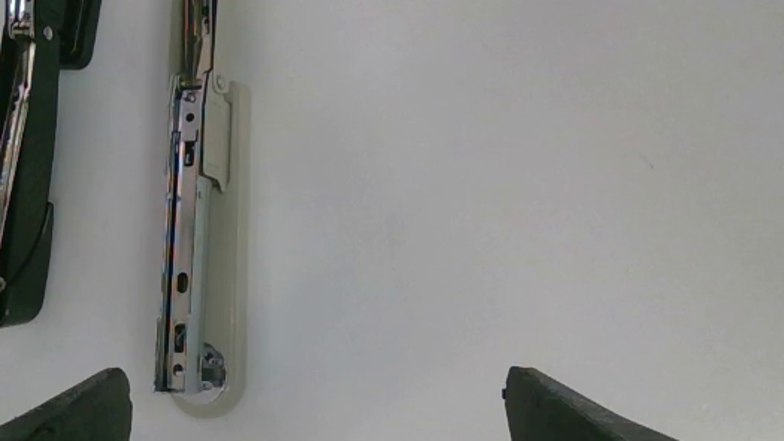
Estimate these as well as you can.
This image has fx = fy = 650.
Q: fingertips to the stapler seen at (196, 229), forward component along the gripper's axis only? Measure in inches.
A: 4.6 inches
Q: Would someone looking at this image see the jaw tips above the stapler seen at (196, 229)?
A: no
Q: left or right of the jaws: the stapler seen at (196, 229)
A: left
